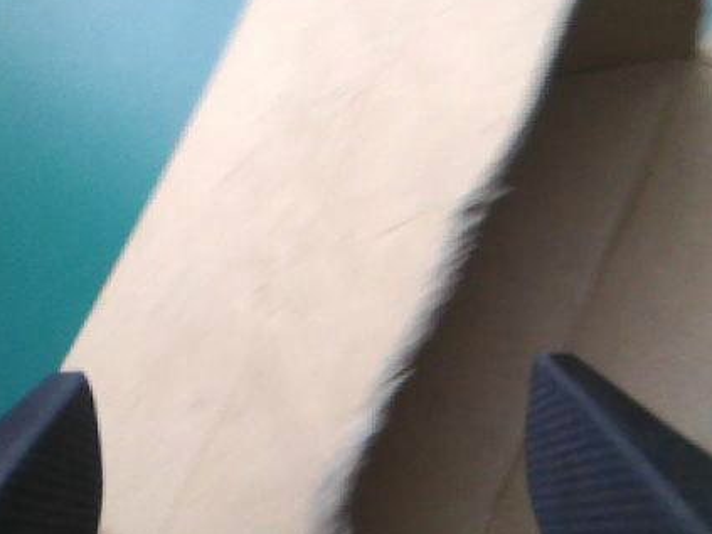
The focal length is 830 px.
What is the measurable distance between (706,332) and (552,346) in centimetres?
6.3

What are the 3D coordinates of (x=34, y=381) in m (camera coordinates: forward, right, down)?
(0.506, -0.197, 0.070)

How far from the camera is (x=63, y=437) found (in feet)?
0.34

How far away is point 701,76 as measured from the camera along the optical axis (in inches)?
15.08

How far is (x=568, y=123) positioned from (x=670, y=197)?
0.06 meters

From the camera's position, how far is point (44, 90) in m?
0.55

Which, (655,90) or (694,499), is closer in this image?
(694,499)

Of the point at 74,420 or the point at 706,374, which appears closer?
the point at 74,420

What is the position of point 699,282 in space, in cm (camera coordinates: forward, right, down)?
(37.0, 14.6, 0.6)

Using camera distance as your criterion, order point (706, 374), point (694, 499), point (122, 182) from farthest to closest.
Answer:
point (122, 182) > point (706, 374) > point (694, 499)

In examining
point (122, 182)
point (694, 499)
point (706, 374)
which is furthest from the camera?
point (122, 182)

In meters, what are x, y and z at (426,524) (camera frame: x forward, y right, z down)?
(0.401, 0.032, 0.119)

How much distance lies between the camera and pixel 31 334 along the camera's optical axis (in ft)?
1.68

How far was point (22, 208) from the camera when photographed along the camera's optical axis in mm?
535

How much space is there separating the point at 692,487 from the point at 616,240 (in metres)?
0.31

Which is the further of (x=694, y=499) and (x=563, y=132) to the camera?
(x=563, y=132)

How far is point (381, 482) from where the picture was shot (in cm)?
41.1

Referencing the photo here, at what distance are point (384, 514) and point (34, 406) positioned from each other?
325 millimetres

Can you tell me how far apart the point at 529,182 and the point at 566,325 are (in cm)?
7.0

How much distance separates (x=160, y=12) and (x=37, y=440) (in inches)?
18.54

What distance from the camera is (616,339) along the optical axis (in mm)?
380

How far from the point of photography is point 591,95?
400mm

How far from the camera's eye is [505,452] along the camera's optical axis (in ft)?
1.30
